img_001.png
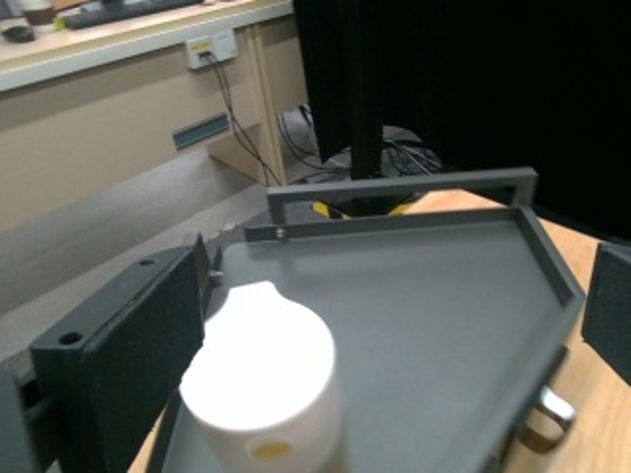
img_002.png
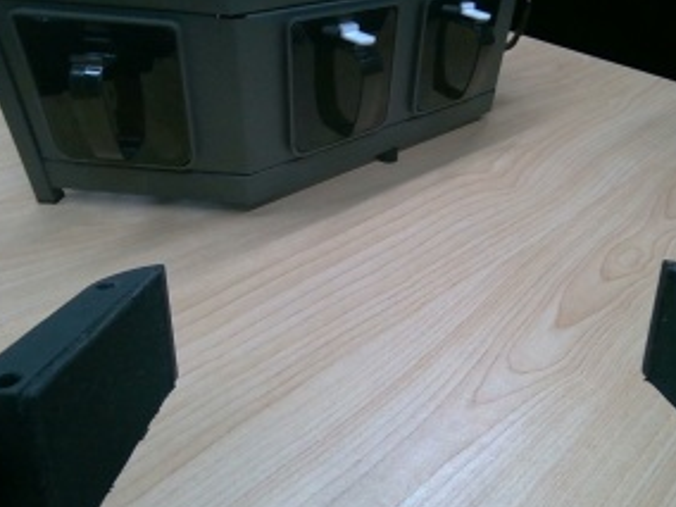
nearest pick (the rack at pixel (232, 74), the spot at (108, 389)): The spot at (108, 389)
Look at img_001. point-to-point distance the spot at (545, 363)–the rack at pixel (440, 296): 0.1 m
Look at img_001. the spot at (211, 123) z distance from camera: 1.6 m
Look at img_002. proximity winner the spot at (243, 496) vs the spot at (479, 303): The spot at (243, 496)
